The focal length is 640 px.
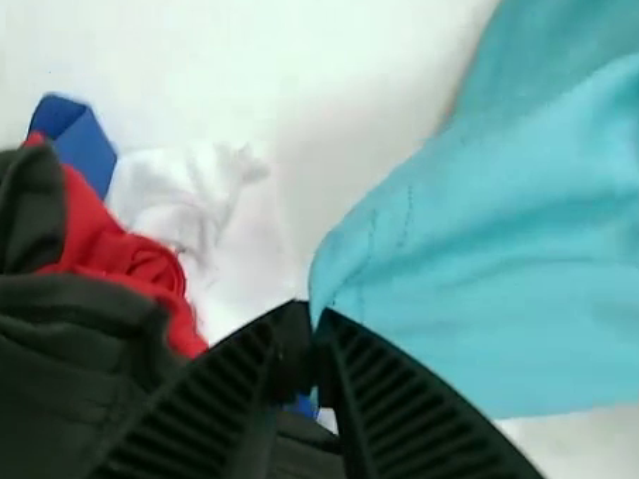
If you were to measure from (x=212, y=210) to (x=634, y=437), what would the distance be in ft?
0.648

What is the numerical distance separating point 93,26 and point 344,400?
0.899ft

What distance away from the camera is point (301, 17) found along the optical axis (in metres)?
0.293

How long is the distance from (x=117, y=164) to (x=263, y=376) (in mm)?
204

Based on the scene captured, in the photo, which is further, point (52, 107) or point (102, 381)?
point (52, 107)

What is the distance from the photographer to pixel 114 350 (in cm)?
23.2

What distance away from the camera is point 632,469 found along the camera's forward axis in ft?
0.833

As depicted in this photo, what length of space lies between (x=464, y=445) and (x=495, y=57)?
20.5 cm

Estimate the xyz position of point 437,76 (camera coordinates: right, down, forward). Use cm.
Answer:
(5.2, -7.2, 27.8)

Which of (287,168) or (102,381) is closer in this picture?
(102,381)

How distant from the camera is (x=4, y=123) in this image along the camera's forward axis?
324 millimetres

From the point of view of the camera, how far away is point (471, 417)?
0.095 m

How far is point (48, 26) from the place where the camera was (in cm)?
32.2

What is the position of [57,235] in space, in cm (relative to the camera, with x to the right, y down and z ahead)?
(-9.9, -0.1, 24.5)

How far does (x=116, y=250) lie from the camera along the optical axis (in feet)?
0.815

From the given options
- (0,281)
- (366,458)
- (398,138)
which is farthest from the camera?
(398,138)

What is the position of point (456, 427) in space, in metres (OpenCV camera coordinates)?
(0.020, 0.028, 0.094)

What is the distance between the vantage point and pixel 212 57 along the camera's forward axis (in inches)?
11.88

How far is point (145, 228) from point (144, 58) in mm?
89

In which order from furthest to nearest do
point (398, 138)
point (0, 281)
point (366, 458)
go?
point (398, 138) → point (0, 281) → point (366, 458)

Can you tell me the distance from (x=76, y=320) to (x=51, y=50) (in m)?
0.166

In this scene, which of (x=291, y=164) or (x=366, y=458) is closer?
(x=366, y=458)

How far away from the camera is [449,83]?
277 mm
